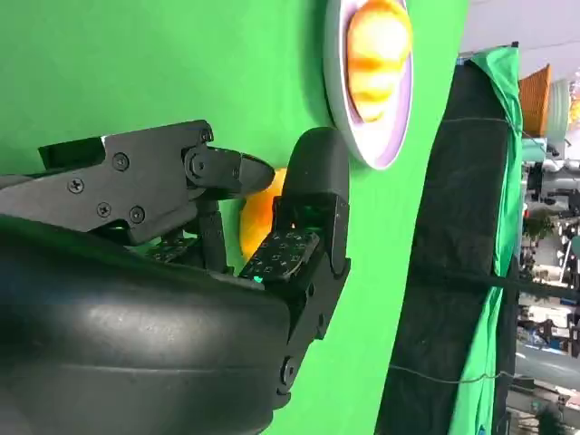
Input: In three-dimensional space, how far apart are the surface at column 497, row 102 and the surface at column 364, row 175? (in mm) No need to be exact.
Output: Best guess: 856 millimeters.
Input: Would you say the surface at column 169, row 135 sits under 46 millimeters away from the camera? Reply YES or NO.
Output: NO.
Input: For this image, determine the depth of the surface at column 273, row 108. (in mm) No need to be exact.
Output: 225 millimeters from the camera.
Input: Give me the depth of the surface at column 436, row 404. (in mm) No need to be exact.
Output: The camera is 697 millimeters from the surface at column 436, row 404.
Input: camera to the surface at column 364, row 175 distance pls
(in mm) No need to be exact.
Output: The camera is 355 millimeters from the surface at column 364, row 175.
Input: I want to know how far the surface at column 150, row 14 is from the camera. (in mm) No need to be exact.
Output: I'd say 160 millimeters.
